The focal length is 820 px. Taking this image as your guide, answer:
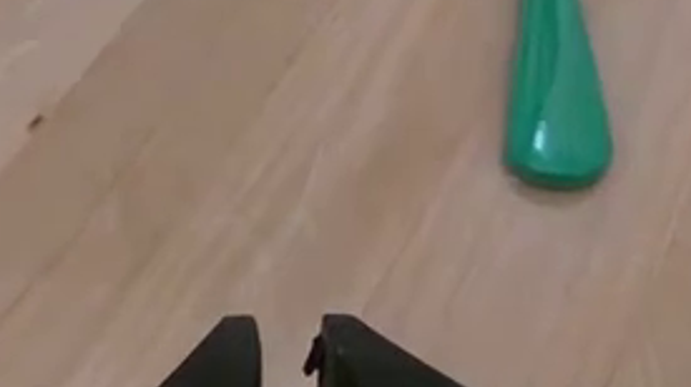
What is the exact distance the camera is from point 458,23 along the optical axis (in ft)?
0.706

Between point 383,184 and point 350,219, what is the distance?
0.039ft

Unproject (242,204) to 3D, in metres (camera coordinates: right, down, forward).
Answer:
(-0.024, 0.003, 0.187)

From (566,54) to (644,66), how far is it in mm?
20

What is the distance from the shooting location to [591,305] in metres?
0.175

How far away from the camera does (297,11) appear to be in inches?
8.61

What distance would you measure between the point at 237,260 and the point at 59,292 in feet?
0.135

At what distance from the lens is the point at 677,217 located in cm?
18.6

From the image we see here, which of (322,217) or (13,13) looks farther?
(13,13)

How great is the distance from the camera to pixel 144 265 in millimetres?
179

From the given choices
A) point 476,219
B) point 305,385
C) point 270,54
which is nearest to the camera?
point 305,385

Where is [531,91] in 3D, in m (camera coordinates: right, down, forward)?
(0.041, -0.023, 0.197)

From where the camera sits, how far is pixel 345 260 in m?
0.180

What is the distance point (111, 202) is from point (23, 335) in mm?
38

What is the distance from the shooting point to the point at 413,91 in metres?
0.204

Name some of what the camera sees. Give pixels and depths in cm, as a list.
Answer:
- knife handle (554, 59): 20.2 cm

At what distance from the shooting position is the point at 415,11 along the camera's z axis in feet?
0.715

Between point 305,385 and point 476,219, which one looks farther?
point 476,219
